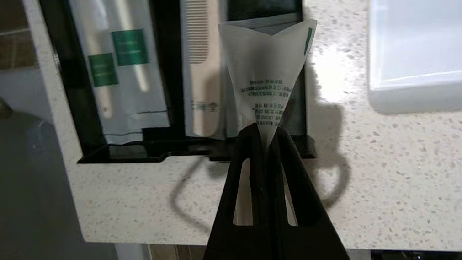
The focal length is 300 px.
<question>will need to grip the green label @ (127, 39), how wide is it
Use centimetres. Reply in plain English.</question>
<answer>I'd put it at 2.7 centimeters.</answer>
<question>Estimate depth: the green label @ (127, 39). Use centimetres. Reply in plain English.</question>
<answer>About 25.4 centimeters from the camera.</answer>
